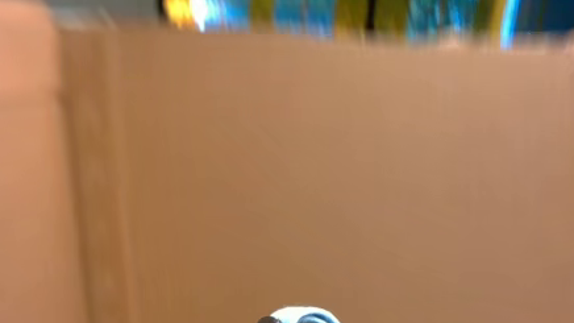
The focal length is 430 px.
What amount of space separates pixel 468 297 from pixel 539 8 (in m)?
2.81

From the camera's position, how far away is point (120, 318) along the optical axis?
0.83 meters

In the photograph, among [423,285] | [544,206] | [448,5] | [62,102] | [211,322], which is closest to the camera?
[544,206]

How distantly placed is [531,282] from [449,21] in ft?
8.72

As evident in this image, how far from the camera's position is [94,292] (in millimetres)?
832

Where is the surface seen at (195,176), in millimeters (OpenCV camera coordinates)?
(-151, 25, 709)

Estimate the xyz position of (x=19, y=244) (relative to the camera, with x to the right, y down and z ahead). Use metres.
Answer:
(-0.425, 0.132, 0.672)

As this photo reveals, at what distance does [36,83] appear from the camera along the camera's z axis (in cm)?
66.9

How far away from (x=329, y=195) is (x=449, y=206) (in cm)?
18.1

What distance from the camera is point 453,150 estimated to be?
61.5 cm

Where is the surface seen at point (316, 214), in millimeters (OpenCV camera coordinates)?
(47, 85, 682)

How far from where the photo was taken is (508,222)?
626mm

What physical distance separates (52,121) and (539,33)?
3.07m

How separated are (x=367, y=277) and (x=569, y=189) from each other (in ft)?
1.06

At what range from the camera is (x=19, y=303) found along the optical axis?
682mm

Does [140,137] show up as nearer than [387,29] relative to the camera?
Yes

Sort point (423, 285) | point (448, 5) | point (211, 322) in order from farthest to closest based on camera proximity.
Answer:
1. point (448, 5)
2. point (211, 322)
3. point (423, 285)

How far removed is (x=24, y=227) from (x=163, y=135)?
10.43 inches

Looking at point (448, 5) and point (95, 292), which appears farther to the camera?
point (448, 5)

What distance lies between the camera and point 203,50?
0.65 metres

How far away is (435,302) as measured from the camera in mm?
681

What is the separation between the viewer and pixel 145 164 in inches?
28.54

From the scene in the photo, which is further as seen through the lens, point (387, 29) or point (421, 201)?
point (387, 29)
